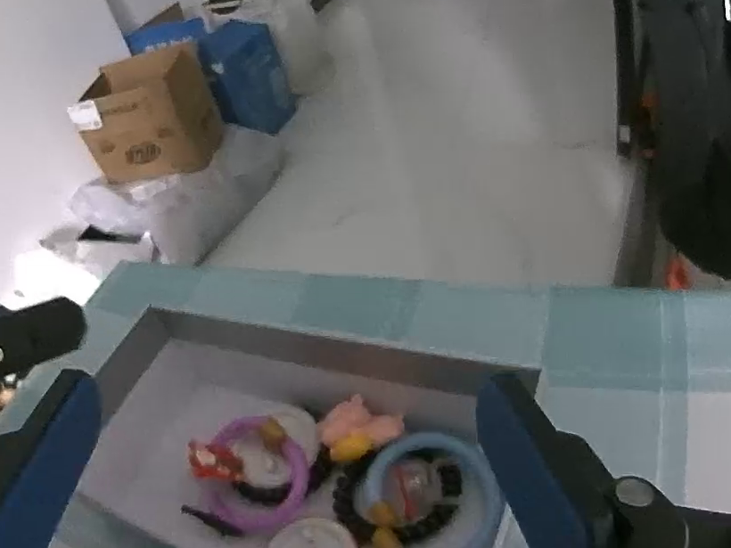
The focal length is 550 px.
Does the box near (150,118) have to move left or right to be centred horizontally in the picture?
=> right
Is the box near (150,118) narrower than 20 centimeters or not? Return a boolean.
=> False
